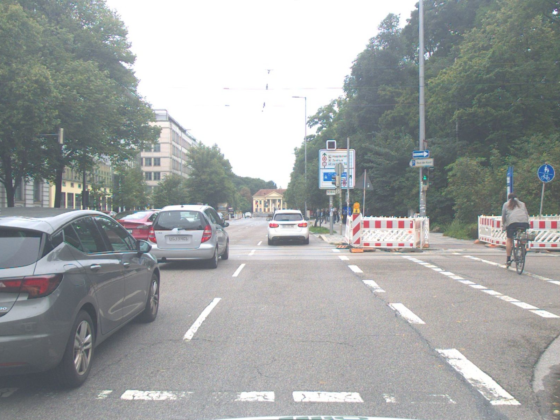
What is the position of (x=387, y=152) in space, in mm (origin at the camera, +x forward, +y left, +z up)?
(40095, -7708, 3932)

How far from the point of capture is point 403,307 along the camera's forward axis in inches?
345

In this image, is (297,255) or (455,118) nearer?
(297,255)

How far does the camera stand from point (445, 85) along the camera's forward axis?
36.1 metres

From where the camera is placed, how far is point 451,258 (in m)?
16.5

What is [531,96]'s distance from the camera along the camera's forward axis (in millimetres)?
36070

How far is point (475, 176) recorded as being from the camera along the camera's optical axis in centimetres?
2973

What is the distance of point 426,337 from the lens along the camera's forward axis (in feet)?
22.5

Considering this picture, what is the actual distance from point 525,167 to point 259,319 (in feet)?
74.9

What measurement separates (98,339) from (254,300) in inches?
177

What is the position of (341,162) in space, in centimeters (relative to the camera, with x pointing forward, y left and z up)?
(3650, -396, 293)

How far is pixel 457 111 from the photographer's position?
34.6m

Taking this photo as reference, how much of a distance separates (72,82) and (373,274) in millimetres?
26957

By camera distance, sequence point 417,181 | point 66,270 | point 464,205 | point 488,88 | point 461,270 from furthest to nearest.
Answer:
point 417,181 → point 488,88 → point 464,205 → point 461,270 → point 66,270

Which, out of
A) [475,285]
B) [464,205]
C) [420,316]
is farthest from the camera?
[464,205]

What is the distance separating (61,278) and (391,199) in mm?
38888

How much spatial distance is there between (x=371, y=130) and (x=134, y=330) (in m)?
41.0

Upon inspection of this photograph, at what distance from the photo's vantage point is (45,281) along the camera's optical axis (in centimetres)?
425

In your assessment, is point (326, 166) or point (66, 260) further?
point (326, 166)

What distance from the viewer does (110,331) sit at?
556 cm

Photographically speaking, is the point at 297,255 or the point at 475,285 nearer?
the point at 475,285

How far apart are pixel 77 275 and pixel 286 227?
1855 cm

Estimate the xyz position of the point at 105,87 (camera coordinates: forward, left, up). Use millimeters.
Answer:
(34256, 10525, 7043)
